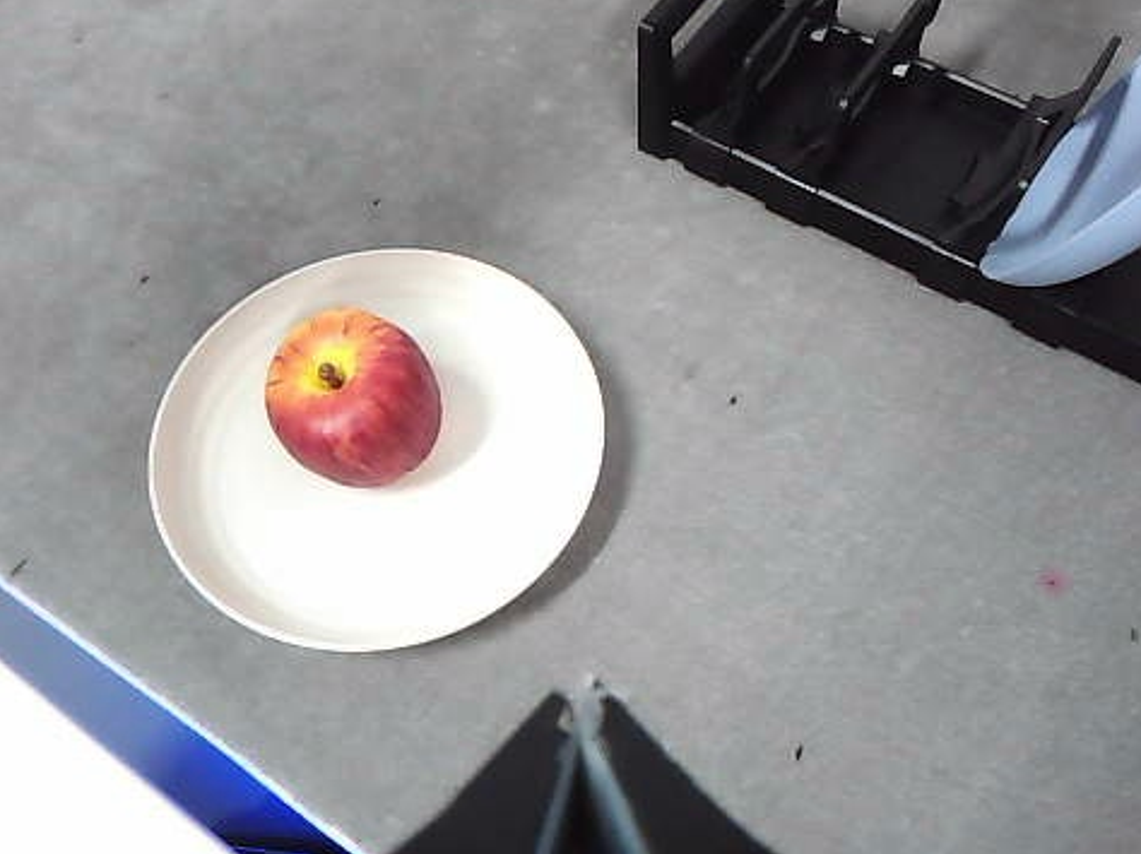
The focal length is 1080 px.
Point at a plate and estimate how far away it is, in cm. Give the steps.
Position in the image: (318, 564)
Edges: (150, 451), (602, 451)
Size in pixels = 602 - 150 = 452 px
Physical size ~ 19.9 cm
Distance = focal length * physical size / size in pixels = 1080 * 19.9 / 452 = 47.5 cm
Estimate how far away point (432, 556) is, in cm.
46.6
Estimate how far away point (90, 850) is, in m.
0.424
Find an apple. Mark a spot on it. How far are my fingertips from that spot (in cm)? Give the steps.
Where the fingertips would meet: at (591, 715), depth ~ 13.4 cm
Apple: at (350, 395), depth ~ 43.5 cm
Forward = object depth - fingertip depth = 43.5 - 13.4 = 30.1 cm
Right of the fingertips ~ -9.7 cm
Down from the fingertips ~ -7.0 cm
Distance = sqrt(forward**2 + right**2 + down**2) = sqrt(30.1**2 + (-9.7)**2 + (-7.0)**2) = 32.4 cm
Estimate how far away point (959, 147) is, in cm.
55.5
